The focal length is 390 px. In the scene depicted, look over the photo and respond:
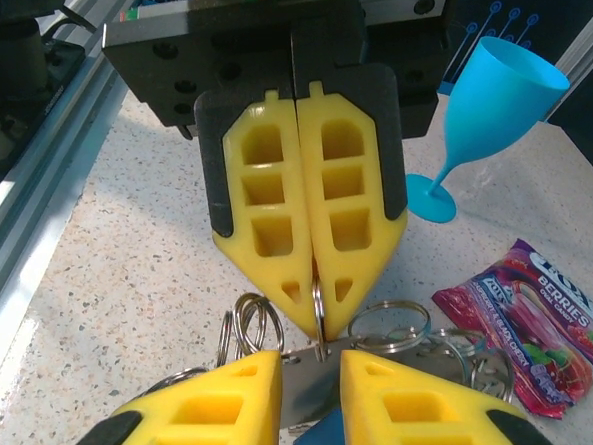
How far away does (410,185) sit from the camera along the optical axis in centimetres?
44.2

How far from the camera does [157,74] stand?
116 mm

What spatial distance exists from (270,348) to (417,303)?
139 mm

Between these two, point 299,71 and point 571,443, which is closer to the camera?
point 299,71

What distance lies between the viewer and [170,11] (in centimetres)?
11.2

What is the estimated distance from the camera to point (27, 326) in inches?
9.38

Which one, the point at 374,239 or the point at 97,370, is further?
the point at 97,370

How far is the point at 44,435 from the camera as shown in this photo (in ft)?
0.675

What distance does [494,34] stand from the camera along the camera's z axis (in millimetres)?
653

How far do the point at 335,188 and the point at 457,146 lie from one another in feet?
1.019

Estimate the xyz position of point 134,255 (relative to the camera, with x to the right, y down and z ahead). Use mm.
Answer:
(-119, 24, 290)

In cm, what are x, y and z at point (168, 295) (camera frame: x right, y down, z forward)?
(-9.0, 5.1, 27.7)

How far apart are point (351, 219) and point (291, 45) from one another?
0.049 meters

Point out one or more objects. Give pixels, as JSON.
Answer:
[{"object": "ring", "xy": [318, 312]}]

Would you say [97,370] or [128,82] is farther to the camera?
[97,370]

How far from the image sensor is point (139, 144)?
369 mm

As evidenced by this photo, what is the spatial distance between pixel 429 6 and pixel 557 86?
0.915 feet

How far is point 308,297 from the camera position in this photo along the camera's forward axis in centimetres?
10.0
